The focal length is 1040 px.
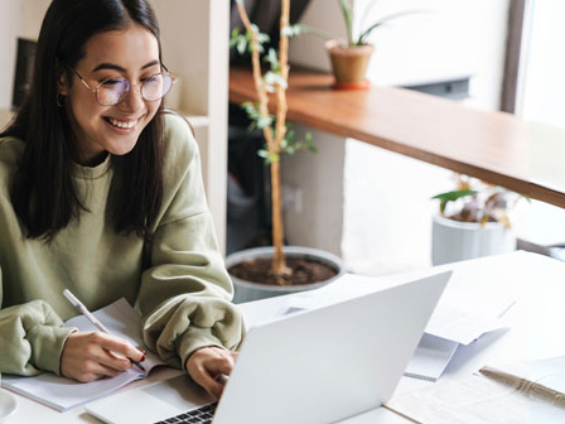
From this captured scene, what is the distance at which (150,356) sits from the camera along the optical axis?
148cm

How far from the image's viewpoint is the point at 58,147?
1.53 meters

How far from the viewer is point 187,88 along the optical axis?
2.88 meters

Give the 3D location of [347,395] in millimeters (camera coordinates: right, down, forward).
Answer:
(82, 232, 1320)

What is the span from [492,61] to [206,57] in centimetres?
149

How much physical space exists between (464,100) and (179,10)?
1.44 metres

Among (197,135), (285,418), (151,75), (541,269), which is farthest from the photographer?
(197,135)

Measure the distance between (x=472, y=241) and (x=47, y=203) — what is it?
6.73 ft

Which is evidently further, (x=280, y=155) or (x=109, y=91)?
(x=280, y=155)

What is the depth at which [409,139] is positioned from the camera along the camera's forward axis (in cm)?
267

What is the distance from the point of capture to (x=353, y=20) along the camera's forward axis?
11.5ft

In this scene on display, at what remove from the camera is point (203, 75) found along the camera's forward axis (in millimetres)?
2792

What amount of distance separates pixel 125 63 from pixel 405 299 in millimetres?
532

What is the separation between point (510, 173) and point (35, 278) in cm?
118

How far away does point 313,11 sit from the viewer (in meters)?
3.66

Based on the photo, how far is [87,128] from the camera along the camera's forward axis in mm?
1507

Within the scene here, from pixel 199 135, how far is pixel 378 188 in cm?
104

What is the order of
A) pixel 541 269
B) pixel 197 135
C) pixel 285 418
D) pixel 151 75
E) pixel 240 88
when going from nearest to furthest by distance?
pixel 285 418
pixel 151 75
pixel 541 269
pixel 197 135
pixel 240 88

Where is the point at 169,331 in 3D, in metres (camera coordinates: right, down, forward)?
(-0.16, 0.17, 1.46)

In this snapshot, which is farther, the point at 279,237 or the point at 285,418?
the point at 279,237

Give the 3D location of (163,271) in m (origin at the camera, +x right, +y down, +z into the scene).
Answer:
(-0.19, 0.09, 1.62)

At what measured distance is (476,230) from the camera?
10.9ft

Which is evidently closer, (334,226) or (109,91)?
(109,91)
